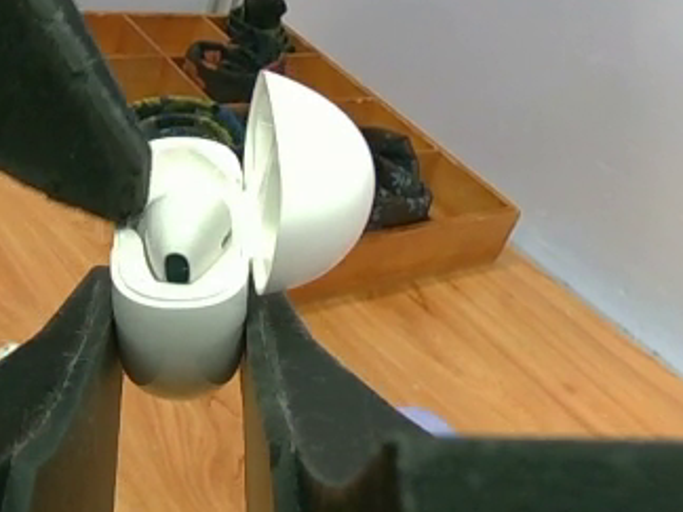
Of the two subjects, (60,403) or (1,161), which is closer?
(60,403)

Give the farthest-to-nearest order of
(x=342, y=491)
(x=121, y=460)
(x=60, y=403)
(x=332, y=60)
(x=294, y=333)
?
(x=332, y=60)
(x=121, y=460)
(x=294, y=333)
(x=60, y=403)
(x=342, y=491)

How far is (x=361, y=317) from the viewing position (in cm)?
54.9

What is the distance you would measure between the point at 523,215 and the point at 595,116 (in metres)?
0.106

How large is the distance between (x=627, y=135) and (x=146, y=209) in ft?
1.894

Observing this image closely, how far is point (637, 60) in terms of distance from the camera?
624 millimetres

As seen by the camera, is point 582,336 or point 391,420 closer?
point 391,420

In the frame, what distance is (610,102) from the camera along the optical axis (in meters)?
0.645

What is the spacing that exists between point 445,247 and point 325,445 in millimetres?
530

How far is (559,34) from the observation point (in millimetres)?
661

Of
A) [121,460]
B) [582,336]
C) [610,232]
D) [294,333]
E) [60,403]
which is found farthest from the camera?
[610,232]

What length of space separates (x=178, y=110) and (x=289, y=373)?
0.515 meters

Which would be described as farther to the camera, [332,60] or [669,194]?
[332,60]

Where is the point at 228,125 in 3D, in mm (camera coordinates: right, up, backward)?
(-82, 94, -583)

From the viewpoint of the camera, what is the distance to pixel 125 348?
4.67 inches

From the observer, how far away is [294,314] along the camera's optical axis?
0.404 feet

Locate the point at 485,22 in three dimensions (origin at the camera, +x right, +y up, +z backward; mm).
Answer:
(121, 199, -705)

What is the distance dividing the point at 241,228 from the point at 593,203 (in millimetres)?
588

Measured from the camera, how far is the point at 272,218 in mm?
118

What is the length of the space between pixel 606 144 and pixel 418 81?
0.186 metres

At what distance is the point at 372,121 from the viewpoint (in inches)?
28.07

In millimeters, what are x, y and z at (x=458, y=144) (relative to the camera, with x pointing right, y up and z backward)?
(102, 101, -750)

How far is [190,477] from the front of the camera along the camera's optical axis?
1.319 ft
